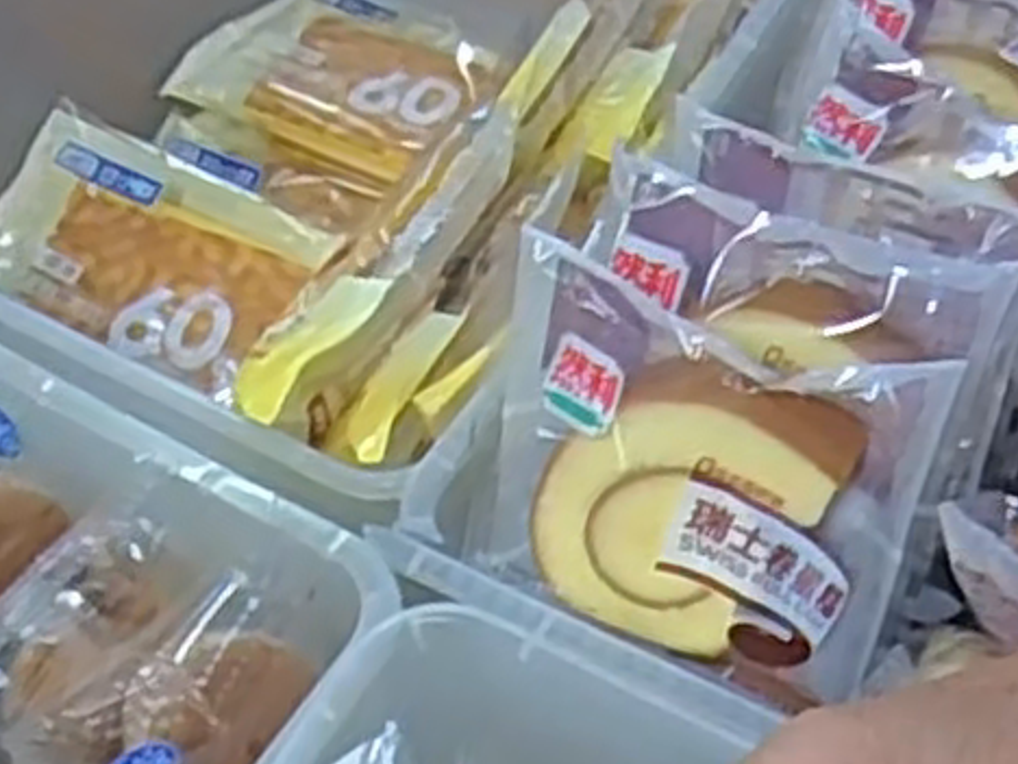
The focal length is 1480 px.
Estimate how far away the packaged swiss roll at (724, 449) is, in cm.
40.7
